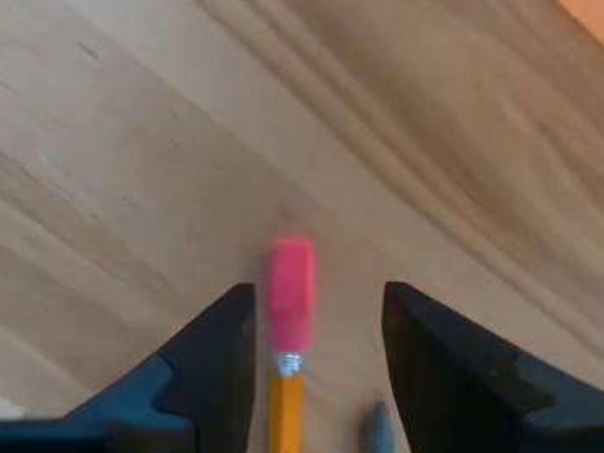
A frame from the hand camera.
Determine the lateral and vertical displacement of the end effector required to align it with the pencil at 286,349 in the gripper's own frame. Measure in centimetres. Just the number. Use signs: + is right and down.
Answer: [-0.8, 2.1]
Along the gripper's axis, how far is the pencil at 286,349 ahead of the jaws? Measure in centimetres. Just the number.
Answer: 1.5
